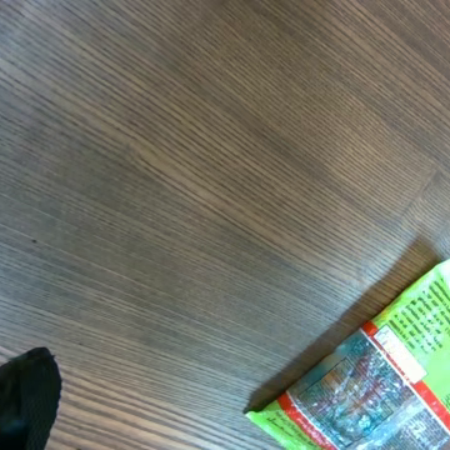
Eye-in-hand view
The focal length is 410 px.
To aim the arm at the green snack packet, jog it 77 mm to the right and 153 mm down.
Projected onto the approach axis, the distance from the fingertips to the green snack packet comes to 123 mm.
